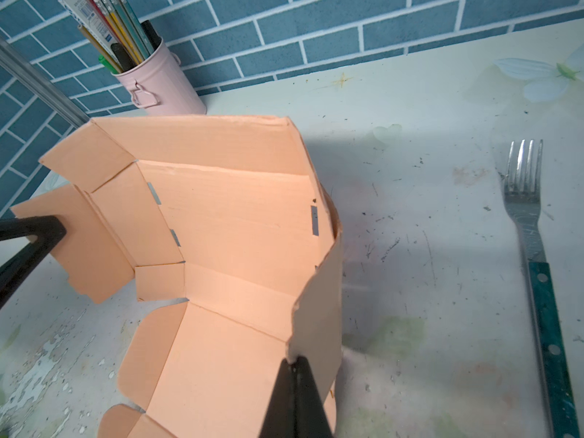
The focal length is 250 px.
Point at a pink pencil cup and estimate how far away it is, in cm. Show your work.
Position in the image: (157, 84)
Edge pixels: (138, 107), (184, 75)
Size in the image = √((184 − 138)² + (107 − 75)²) = 56 px
Actual size ≈ 9.2 cm
Distance = focal length × actual size / size in the image = 250 × 9.2 / 56 = 41.1 cm
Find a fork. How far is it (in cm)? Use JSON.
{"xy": [522, 177], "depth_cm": 22.6}
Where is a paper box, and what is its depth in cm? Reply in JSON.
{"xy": [196, 207], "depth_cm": 19.6}
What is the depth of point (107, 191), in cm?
19.7
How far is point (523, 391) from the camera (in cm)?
16.6
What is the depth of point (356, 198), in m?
0.278
